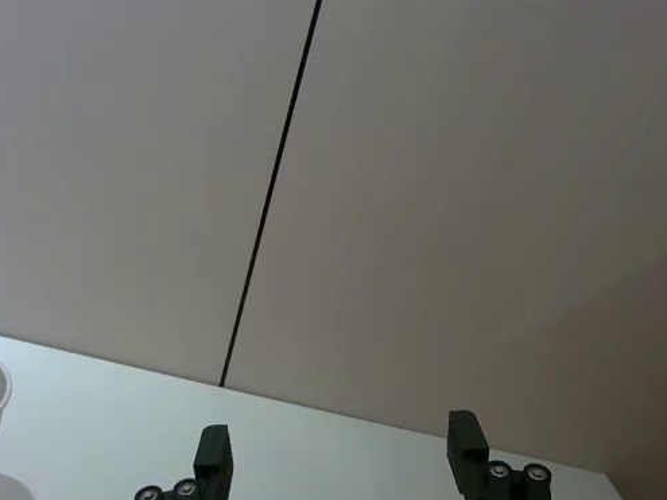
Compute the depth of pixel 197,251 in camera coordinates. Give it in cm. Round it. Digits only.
45
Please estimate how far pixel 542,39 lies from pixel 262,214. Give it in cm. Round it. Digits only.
25
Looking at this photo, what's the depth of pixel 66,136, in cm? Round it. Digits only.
42
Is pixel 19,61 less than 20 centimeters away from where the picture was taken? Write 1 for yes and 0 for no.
0
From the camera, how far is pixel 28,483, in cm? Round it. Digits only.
35
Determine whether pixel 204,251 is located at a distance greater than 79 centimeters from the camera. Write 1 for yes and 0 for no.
0
